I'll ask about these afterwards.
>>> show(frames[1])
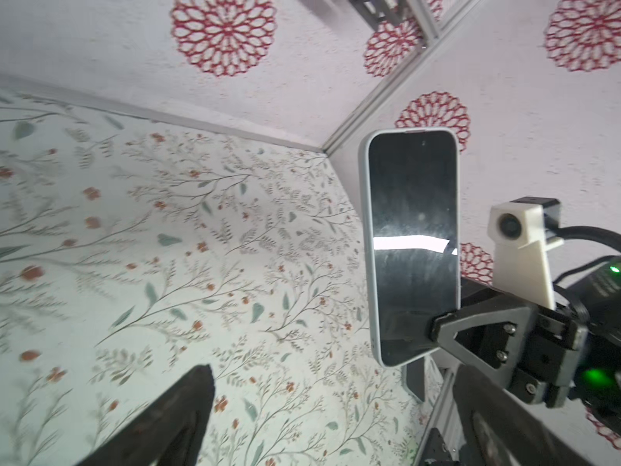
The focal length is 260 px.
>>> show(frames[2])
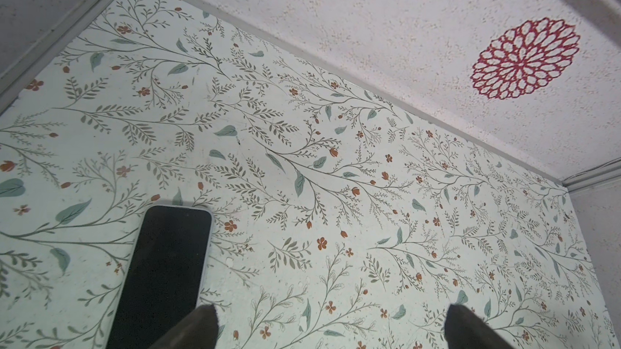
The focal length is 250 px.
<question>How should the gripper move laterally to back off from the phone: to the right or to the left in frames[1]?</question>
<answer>Left.</answer>
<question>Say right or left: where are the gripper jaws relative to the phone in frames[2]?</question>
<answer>Right.</answer>
